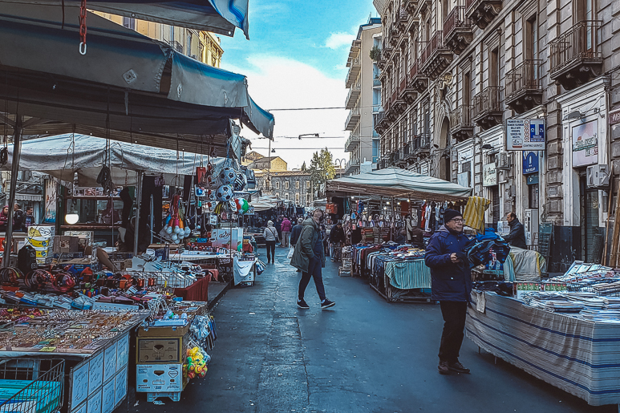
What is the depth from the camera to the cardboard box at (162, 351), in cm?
493.8
